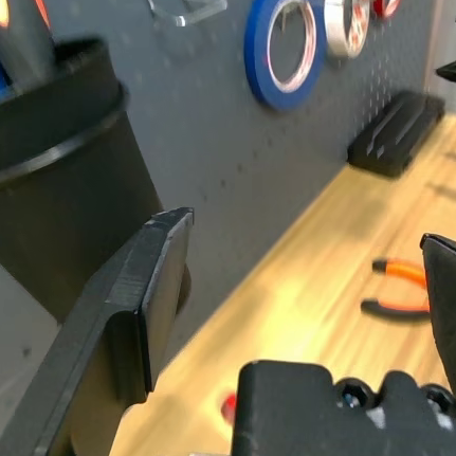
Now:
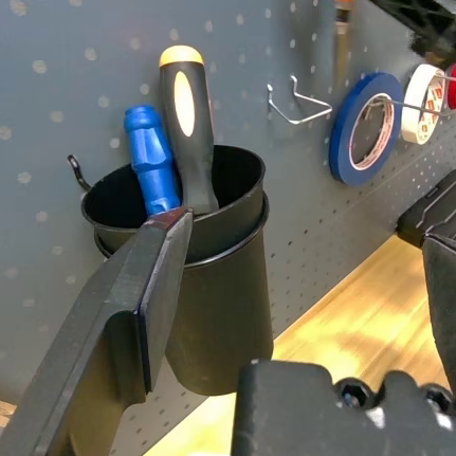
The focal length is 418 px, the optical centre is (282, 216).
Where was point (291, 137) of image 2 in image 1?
[192, 52]
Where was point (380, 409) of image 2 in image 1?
on the gripper
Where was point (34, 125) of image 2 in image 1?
out of view
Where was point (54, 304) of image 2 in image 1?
out of view
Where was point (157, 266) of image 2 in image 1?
on the gripper
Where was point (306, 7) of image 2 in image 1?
out of view
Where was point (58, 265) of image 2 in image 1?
out of view
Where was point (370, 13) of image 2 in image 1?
out of view
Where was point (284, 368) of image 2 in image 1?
on the gripper
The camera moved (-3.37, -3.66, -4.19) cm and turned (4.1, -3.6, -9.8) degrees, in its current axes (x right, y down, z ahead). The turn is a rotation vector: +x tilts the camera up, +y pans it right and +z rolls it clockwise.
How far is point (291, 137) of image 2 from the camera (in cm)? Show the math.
Match in image 1: (192, 52)
Lens distortion: small
Corrected for the turn = (192, 52) rotated by (-4.1, 3.6, 9.8) degrees = (247, 77)
Disparity in y = 77 - 137 = -60 px
Pixels from centre = 77 - 216 = -139 px
Depth = (focal length * move down - pixels from centre * move ahead) / disparity = (418 * (-3.66) - (-139) * (-4.19)) / (-60) = (-1529.88 - 582.41) / (-60) = -2112.29 / (-60) = 35.2 cm
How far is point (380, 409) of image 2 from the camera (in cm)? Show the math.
Match in image 1: it moves with the camera, so can't triangulate
Depth by eye: about 5.9 cm
